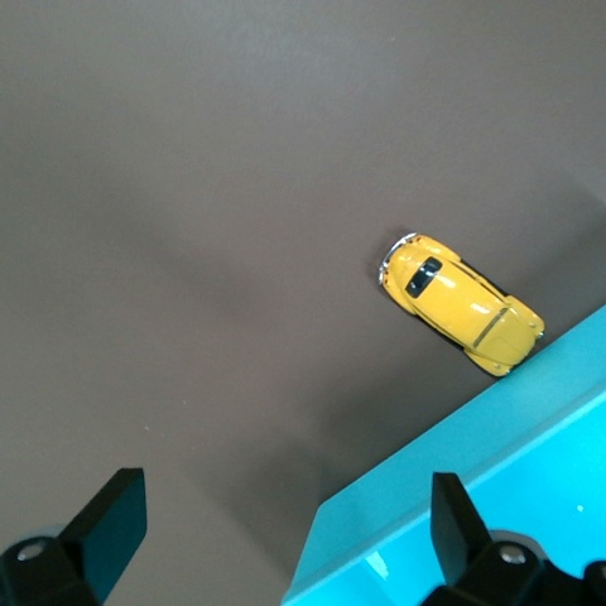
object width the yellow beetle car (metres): 0.042
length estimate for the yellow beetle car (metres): 0.107
